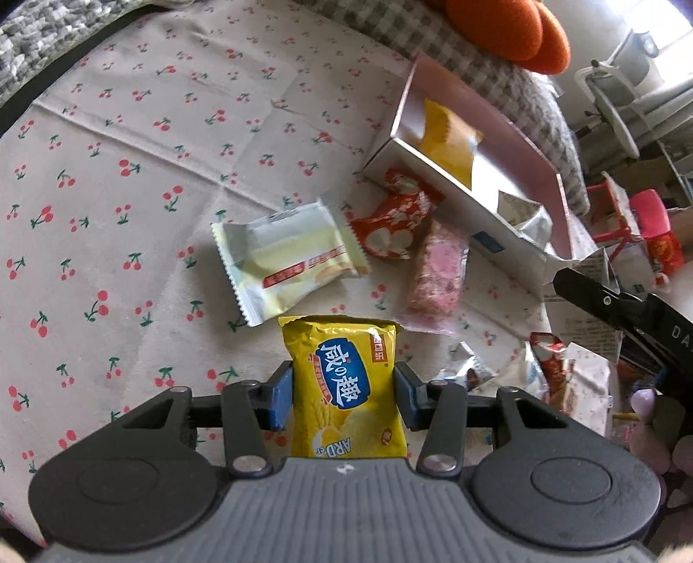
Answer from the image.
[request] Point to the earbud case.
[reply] earbud case not visible
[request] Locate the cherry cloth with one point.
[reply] (131, 174)
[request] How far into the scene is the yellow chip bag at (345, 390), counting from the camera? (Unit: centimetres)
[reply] 12.3
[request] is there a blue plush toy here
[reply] no
